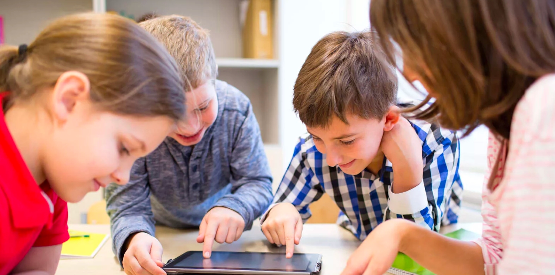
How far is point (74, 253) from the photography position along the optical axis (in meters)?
0.93

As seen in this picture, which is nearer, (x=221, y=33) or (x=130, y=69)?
(x=130, y=69)

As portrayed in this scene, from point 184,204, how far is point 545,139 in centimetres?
102

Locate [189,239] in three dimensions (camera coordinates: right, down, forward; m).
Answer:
(-0.22, 0.26, 1.07)

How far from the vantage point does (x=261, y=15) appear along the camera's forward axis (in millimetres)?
2041

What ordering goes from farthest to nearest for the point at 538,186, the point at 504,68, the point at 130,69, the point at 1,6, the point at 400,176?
the point at 1,6 → the point at 400,176 → the point at 130,69 → the point at 504,68 → the point at 538,186

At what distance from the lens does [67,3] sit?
213 cm

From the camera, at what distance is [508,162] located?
1.64 feet

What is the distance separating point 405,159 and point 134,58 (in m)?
0.60

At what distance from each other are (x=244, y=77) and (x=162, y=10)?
0.55 meters

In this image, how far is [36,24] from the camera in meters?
2.10

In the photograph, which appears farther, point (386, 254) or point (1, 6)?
point (1, 6)

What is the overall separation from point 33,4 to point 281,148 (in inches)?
55.3

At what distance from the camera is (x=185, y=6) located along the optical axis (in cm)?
225

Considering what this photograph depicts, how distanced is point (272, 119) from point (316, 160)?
1094 millimetres

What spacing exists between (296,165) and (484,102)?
667 mm

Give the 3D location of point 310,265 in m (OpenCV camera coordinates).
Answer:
(0.06, 0.24, 0.79)

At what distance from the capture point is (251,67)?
2.10 meters

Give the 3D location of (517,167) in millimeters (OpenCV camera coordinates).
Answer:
(253, 31, 450)

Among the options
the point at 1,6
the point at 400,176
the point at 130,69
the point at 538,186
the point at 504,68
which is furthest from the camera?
the point at 1,6

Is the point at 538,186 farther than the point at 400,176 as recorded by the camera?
No

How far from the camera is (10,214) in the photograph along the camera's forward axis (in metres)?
0.59

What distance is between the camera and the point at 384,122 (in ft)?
3.14
